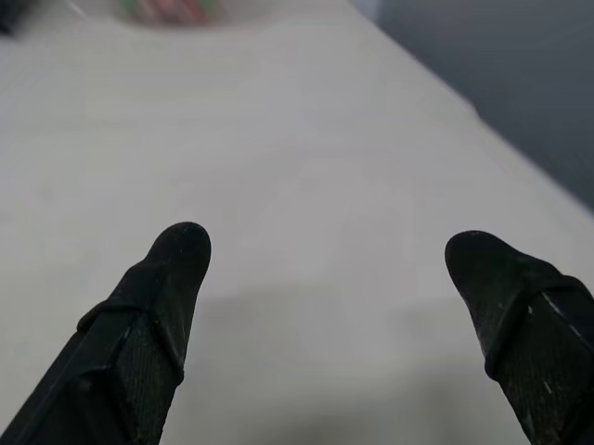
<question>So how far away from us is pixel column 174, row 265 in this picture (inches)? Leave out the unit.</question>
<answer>3.2</answer>
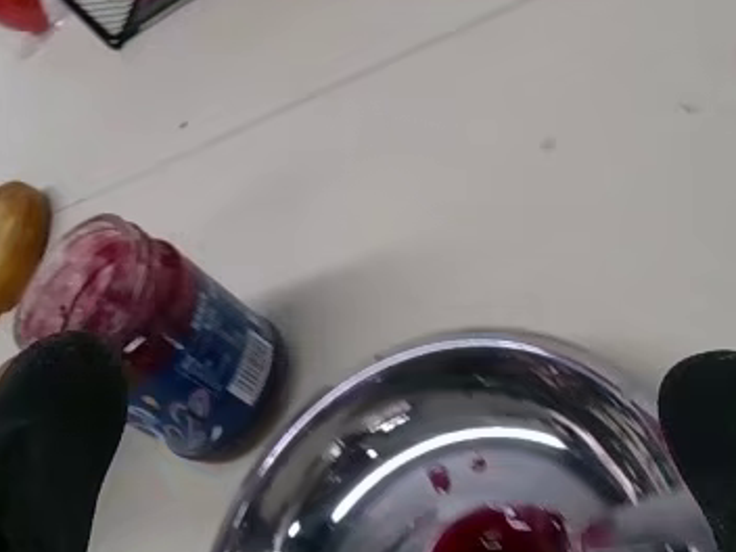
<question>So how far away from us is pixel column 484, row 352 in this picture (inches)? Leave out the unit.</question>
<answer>9.2</answer>
